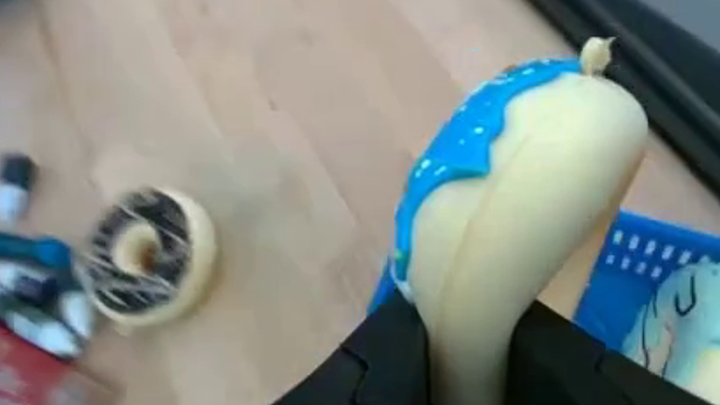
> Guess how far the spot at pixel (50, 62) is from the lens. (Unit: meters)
Roughly 0.458 m
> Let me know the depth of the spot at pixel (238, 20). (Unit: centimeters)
Roughly 40.9 cm
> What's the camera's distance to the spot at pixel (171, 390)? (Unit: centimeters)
Roughly 33.2 cm
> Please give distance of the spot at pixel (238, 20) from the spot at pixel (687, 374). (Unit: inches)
Roughly 13.9 in
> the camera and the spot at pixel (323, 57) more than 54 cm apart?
No
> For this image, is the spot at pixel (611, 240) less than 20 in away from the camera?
Yes
